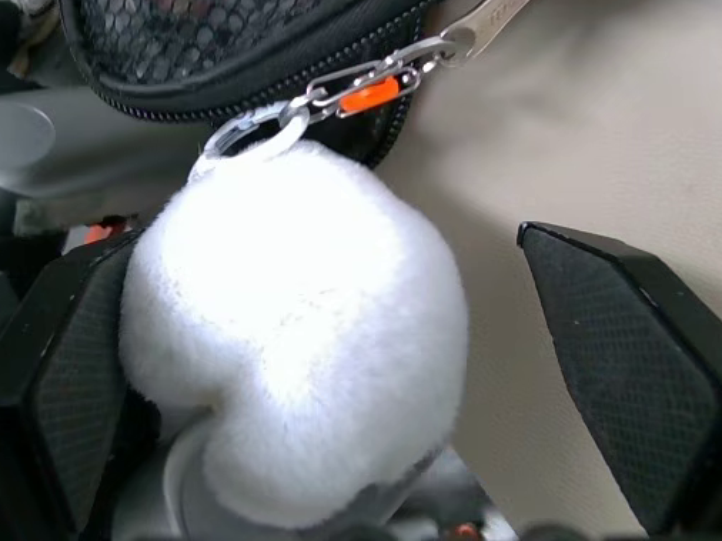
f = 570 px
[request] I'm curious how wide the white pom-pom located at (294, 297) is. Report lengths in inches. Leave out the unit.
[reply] 1.8
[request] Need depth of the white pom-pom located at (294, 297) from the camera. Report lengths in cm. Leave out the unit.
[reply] 7.7
